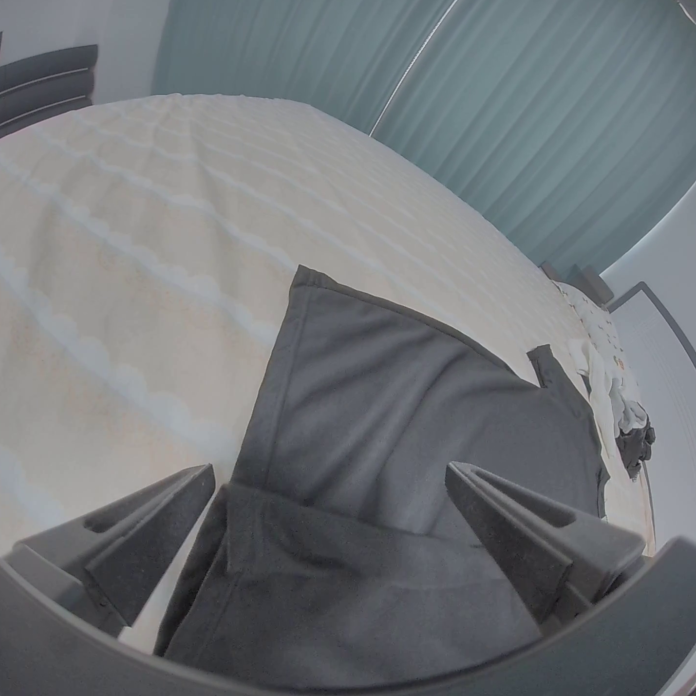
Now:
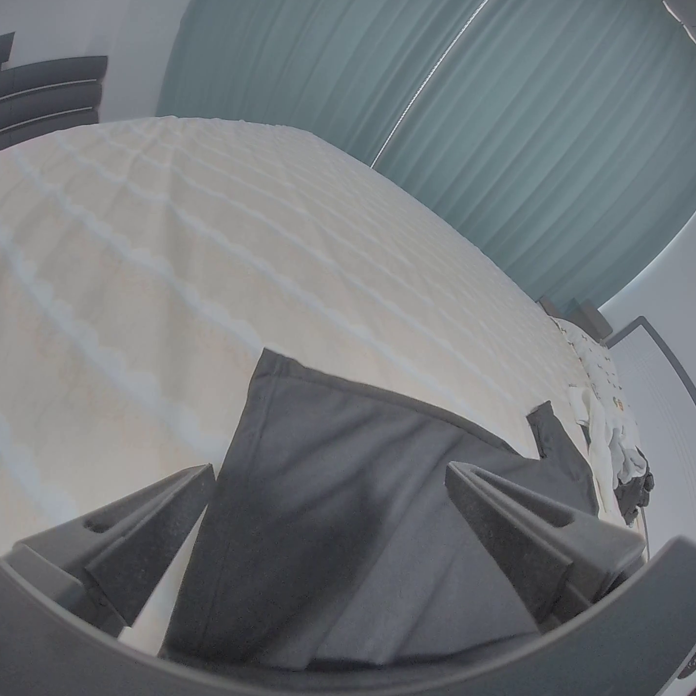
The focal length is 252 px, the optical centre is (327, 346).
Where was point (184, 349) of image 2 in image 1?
[233, 264]
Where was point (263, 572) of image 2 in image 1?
[312, 430]
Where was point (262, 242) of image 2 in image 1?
[283, 193]
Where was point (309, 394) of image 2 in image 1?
[337, 300]
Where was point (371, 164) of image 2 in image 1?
[370, 133]
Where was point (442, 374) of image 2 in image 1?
[446, 304]
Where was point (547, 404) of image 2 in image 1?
[546, 346]
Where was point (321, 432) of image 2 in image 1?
[350, 328]
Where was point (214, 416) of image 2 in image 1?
[263, 312]
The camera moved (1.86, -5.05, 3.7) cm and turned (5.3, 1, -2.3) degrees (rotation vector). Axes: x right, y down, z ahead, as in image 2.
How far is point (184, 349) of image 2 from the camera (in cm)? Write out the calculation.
In image 1: (233, 264)
Lens distortion: too large to triangulate
Depth ~ 14.9 cm
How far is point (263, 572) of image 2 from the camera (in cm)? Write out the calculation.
In image 1: (312, 430)
Lens distortion: too large to triangulate
Depth ~ 9.5 cm
